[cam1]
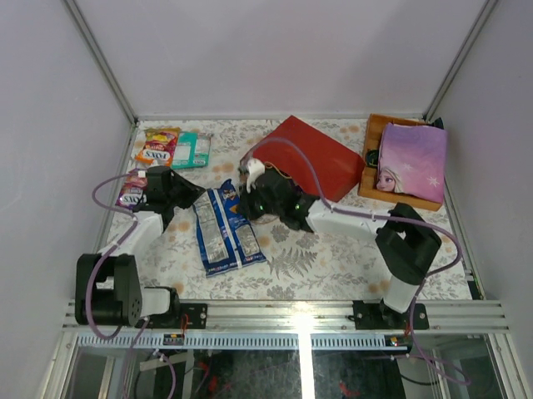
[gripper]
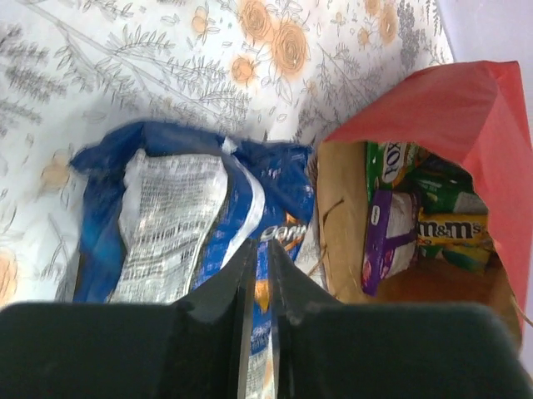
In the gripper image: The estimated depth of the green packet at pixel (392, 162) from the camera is 16 in.
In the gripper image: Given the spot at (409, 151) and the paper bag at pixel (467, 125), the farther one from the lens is the spot at (409, 151).
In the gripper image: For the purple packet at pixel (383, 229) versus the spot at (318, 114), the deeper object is the purple packet at pixel (383, 229).
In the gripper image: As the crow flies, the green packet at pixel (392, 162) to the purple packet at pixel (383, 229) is 3 in.
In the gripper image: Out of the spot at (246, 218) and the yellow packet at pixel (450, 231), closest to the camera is the spot at (246, 218).
